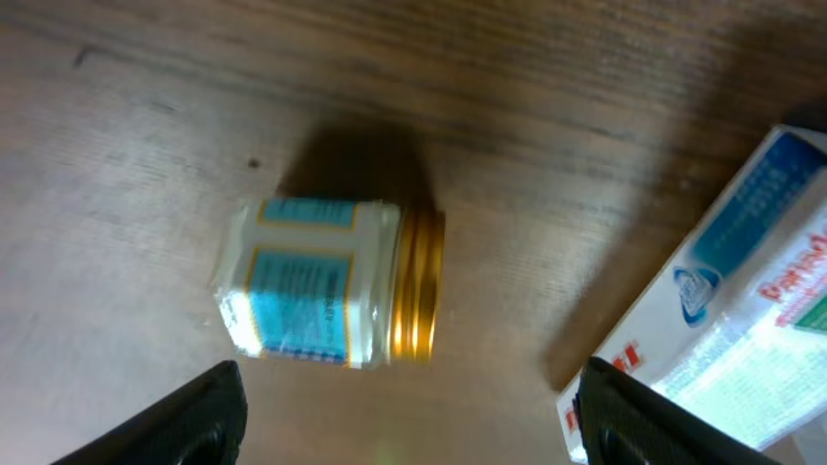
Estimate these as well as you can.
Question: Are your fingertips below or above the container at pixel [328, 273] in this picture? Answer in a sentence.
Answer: The fingertips appear below the container at pixel [328, 273] in the picture.

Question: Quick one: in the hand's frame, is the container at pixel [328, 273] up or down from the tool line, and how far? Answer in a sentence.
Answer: Move the gripper 25 mm up.

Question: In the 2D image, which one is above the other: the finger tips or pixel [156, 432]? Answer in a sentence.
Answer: The finger tips appear above pixel [156, 432] in the 2D image.

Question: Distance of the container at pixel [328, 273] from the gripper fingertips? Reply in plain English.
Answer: Distance from the fingertips to the container at pixel [328, 273]: 31 mm.

